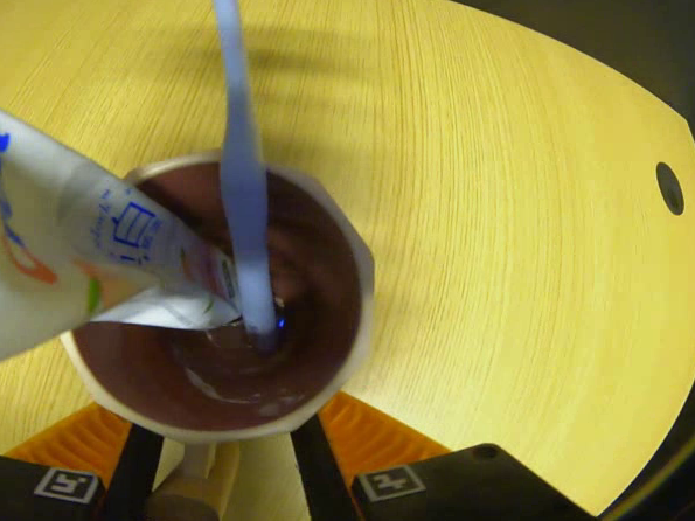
Find the depth of the spot at x=254, y=497. Reply in plain English.
=> The z-distance from the camera to the spot at x=254, y=497 is 15.7cm.
Could you work out the distance between the spot at x=387, y=164 and the spot at x=471, y=344? Reply in plain English.
=> The actual distance between the spot at x=387, y=164 and the spot at x=471, y=344 is close to 11.7cm.
Compare the depth of the spot at x=471, y=344 and the spot at x=366, y=6; which is closer to the camera? Reply in plain English.
=> Between the spot at x=471, y=344 and the spot at x=366, y=6, the lens is nearest to the spot at x=471, y=344.
What distance is there between the spot at x=366, y=6 and the spot at x=348, y=418? Reply in plain English.
=> The vector from the spot at x=366, y=6 to the spot at x=348, y=418 has a length of 28.7cm.
Do you think the spot at x=372, y=150 or the spot at x=348, y=418 is closer to the camera? Reply in plain English.
=> Looking at the spot at x=372, y=150 and the spot at x=348, y=418, what sits nearer the lens is the spot at x=348, y=418.
Where along the depth axis is the spot at x=387, y=164, counting from the camera? Reply in plain English.
=> The camera sees the spot at x=387, y=164 at a depth of 19.7cm.
Need depth of the spot at x=423, y=257 from the camera. Reply in plain English.
=> Seen from the camera, the spot at x=423, y=257 lies at a depth of 19.2cm.
